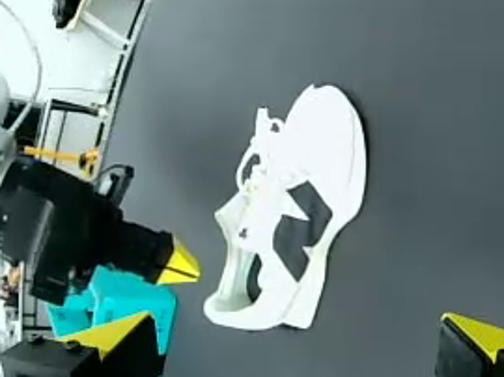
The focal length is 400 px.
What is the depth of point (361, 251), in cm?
42.1
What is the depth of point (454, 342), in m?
0.092
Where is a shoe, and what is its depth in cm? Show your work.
Pixel: (288, 204)
Endpoints: (238, 329), (339, 88)
Span in the image = √((339 − 238)² + (329 − 88)²) = 261 px
Real span ≈ 29.9 cm
Depth = focal length × real span ÷ span in the image = 400 × 29.9 ÷ 261 = 45.8 cm
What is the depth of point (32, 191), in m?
0.244
